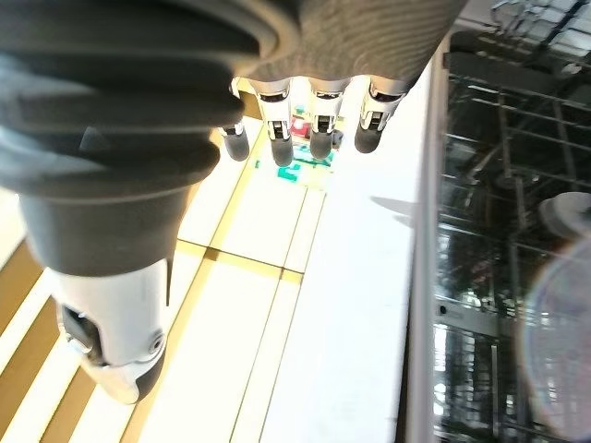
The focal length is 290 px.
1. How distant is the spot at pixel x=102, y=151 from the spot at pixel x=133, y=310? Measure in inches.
1.5 inches
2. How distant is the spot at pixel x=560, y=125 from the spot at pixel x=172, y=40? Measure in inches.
18.7 inches
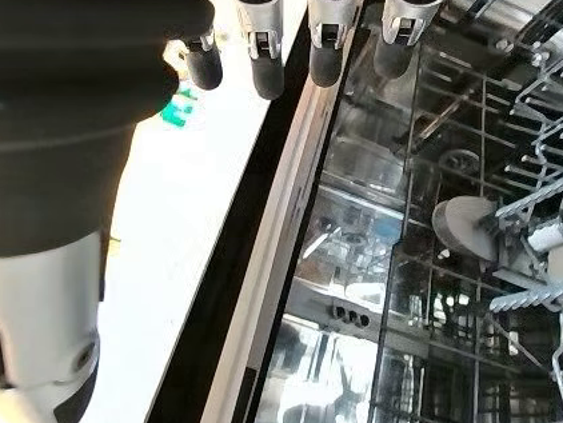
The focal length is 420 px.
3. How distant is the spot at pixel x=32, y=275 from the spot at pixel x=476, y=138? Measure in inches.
16.6 inches
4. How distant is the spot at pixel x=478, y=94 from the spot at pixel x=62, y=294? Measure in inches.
18.3 inches
